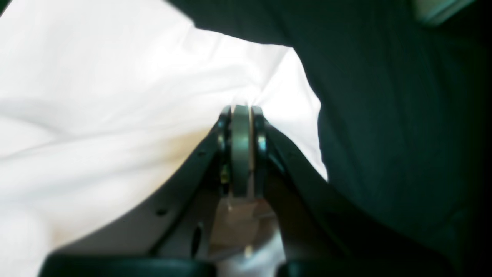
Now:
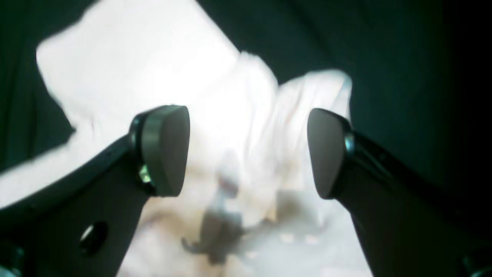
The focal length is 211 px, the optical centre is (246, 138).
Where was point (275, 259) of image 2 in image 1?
out of view
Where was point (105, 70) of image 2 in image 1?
[40, 115]
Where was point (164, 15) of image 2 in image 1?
[144, 48]
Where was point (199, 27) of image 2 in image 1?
[192, 75]
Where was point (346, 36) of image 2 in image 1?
[383, 121]
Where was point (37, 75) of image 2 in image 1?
out of view
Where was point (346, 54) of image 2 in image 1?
[380, 144]
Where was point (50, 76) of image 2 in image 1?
out of view
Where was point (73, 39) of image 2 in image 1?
out of view
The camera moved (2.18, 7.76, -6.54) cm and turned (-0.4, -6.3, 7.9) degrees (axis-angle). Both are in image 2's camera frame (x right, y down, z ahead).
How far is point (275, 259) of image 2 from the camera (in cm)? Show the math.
In image 1: out of view, so can't triangulate
Depth by eye ≈ 21.3 cm
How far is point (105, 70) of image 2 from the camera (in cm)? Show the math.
In image 1: (40, 115)
Lens distortion: small
Corrected for the turn = (40, 115) rotated by (0.4, 6.3, -7.9) degrees = (80, 140)
Parallax in y = 140 - 70 = 70 px
Pixels from centre = 140 - 138 = 2 px
Depth = (focal length * move down - pixels from centre * move ahead) / parallax = (211 * 7.76 - 2 * (-6.54)) / 70 = (1637.36 - (-13.08)) / 70 = 1650.44 / 70 = 23.6 cm
